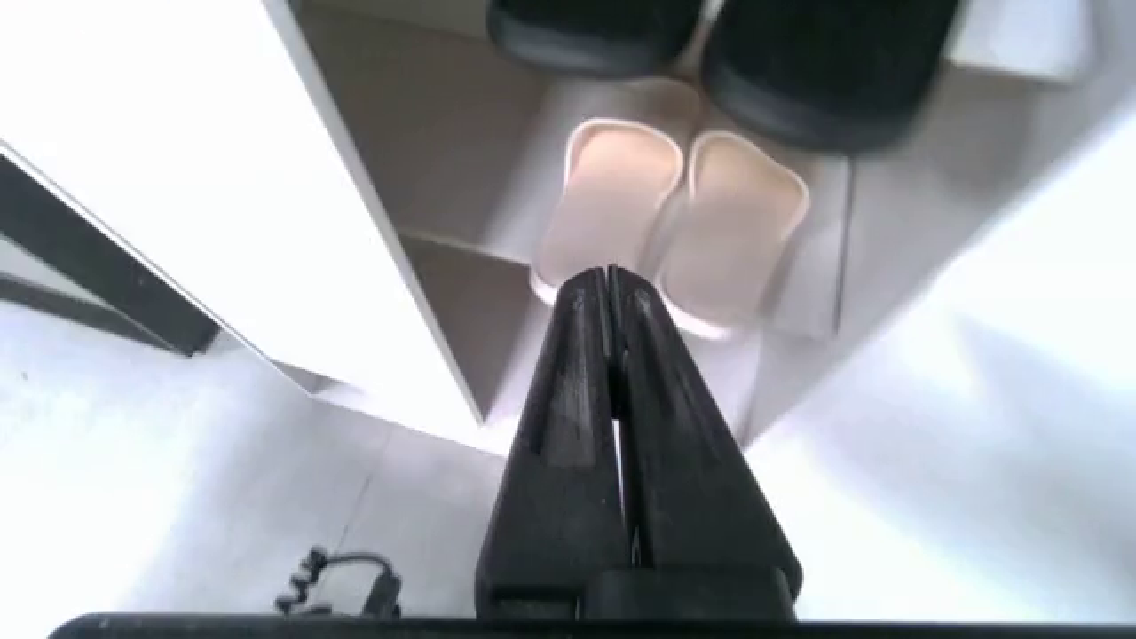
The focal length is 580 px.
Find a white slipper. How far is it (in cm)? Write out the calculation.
Location: (625, 158)
Edges: (564, 178), (663, 206)
Size in the image = √((663 - 564)² + (206 - 178)²) = 103 px
True size ≈ 8.2 cm
Distance from the camera = focal length × true size / size in the image = 580 × 8.2 / 103 = 46.2 cm
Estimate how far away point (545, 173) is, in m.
0.47
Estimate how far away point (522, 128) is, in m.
0.49
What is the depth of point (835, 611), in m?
0.68
